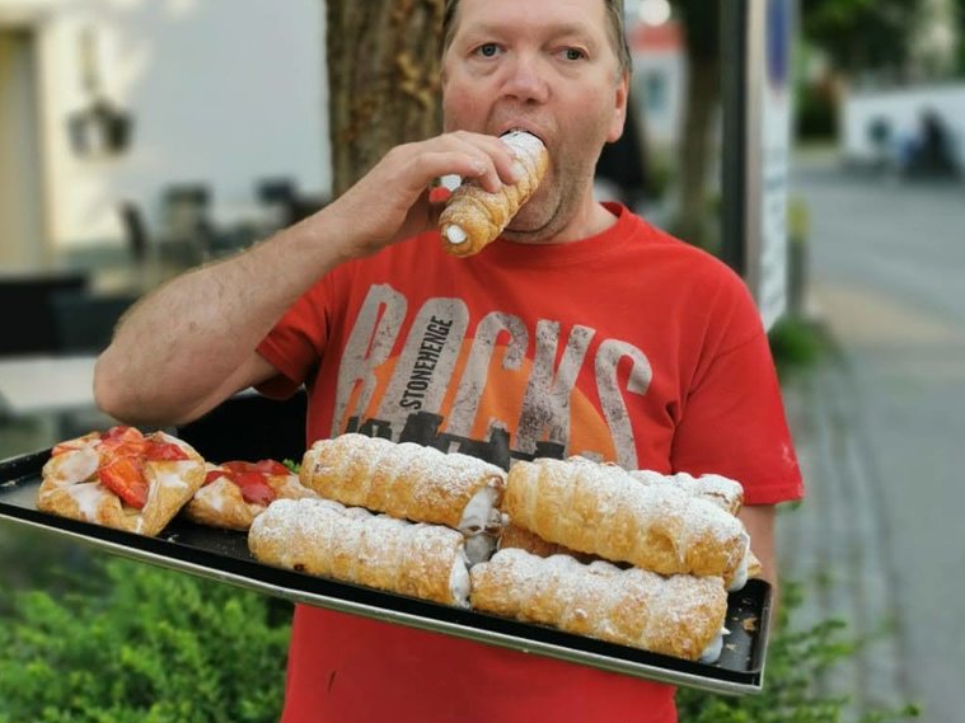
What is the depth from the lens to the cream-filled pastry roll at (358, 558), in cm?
142.0
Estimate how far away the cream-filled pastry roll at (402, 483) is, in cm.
148.1
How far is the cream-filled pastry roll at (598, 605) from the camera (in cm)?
134.0
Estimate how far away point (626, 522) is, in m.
1.396
